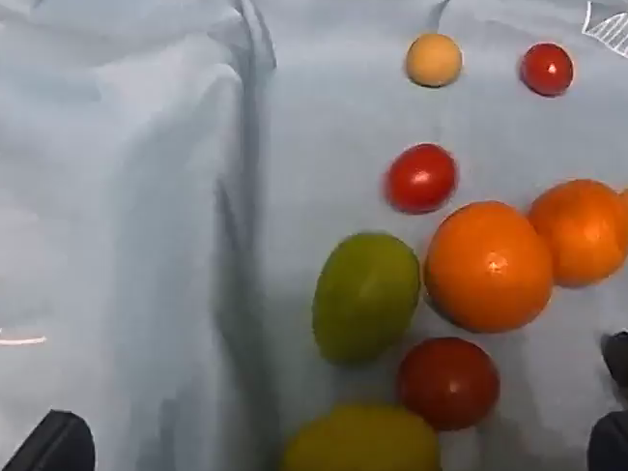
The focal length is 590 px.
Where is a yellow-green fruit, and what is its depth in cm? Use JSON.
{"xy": [364, 460], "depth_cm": 14.9}
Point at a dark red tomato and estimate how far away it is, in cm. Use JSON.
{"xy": [450, 382], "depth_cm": 17.1}
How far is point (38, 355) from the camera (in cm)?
18.3
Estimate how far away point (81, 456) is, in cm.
9.9
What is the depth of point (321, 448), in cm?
15.3
